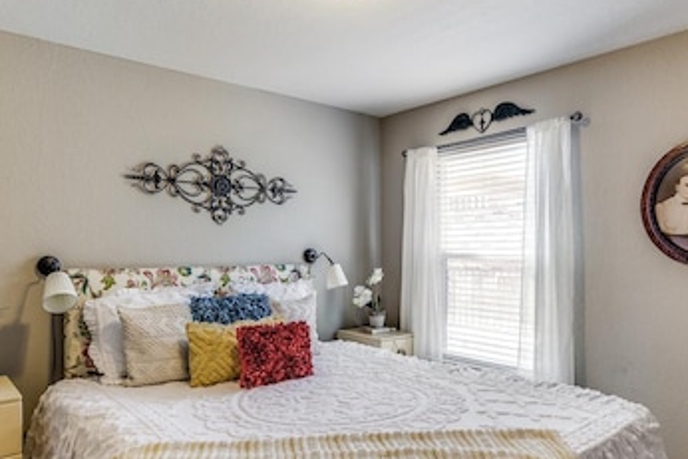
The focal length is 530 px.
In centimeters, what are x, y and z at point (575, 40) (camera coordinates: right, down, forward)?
(119, -96, 279)

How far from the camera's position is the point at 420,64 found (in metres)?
3.11

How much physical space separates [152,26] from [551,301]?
258cm

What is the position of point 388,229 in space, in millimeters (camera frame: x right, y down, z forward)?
(356, 12, 4223)

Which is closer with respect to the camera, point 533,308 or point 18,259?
point 18,259

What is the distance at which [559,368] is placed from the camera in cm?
298

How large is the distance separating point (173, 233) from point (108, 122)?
2.32 ft

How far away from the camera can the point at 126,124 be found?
9.68ft

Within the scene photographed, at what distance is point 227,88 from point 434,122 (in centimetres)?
150

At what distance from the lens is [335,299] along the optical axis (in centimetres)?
395

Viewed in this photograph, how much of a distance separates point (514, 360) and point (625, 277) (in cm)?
84

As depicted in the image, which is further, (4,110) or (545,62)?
(545,62)

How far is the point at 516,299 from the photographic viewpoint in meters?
3.31

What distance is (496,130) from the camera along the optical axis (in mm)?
3486

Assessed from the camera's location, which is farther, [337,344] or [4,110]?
[337,344]

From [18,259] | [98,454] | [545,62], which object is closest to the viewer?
[98,454]

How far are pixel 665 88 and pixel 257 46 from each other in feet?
6.91

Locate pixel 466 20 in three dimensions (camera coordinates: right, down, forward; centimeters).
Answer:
(58, -98, 255)

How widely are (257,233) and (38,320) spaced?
1.37m

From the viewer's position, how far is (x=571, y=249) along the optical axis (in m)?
3.01

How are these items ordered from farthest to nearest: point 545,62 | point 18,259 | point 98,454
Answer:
point 545,62 > point 18,259 > point 98,454

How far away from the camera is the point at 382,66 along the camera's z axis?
3.14 meters

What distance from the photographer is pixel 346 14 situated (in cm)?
247
